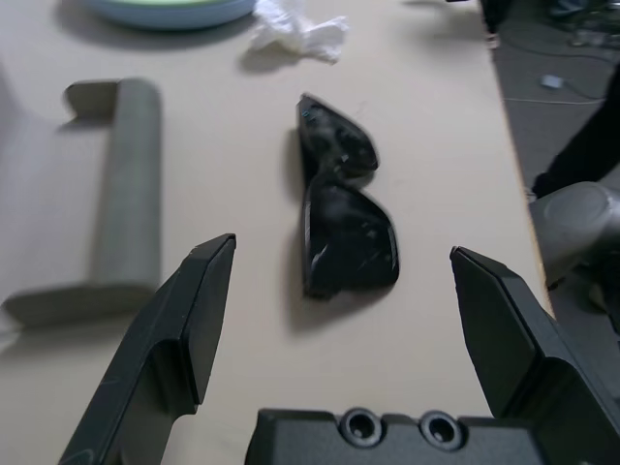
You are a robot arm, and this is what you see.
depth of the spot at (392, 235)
20.7 centimetres
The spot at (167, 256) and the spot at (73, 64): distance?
21.0 centimetres
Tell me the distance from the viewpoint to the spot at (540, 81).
174.5 centimetres
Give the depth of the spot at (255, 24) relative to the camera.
36.3 centimetres
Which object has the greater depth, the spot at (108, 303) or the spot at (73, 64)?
The spot at (73, 64)
